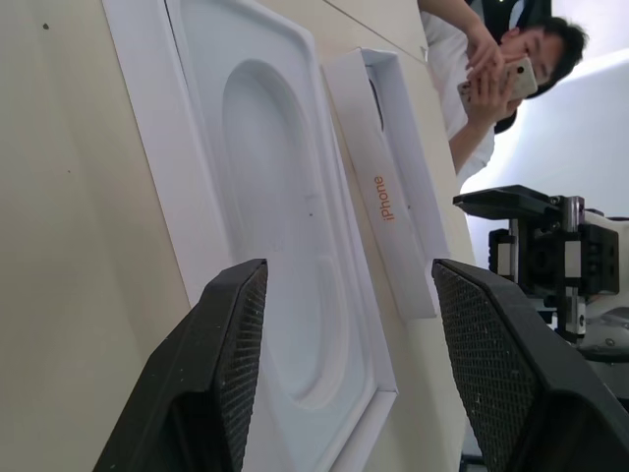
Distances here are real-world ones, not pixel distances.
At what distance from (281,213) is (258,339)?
0.304 ft

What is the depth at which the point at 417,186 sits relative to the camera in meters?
0.355

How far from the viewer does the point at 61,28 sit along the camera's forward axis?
0.348 feet

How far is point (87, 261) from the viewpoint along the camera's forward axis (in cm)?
10.2

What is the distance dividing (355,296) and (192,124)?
12.5 cm

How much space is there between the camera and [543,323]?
68mm

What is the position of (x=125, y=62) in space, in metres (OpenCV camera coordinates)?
(-0.058, -0.054, 0.118)

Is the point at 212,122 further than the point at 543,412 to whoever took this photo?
Yes

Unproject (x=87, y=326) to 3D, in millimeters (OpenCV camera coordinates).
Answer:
(-58, 23, 98)

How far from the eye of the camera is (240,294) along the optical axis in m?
0.077

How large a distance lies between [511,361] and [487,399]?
14 millimetres

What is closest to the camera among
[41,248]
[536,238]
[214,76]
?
[41,248]

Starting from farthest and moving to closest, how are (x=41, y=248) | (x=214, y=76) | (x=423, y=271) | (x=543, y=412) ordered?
1. (x=423, y=271)
2. (x=214, y=76)
3. (x=41, y=248)
4. (x=543, y=412)

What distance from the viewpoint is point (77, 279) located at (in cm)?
9.9

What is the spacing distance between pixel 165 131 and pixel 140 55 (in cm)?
2.4

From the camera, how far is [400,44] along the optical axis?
44.6 cm

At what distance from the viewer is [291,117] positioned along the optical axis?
0.186 meters

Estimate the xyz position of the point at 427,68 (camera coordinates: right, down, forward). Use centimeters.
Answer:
(17.1, -25.6, 58.5)

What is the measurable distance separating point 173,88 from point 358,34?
257mm

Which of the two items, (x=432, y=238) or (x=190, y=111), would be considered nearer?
(x=190, y=111)

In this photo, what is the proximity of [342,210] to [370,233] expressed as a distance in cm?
9.7

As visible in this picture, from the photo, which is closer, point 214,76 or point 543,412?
point 543,412

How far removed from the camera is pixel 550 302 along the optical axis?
0.213 meters
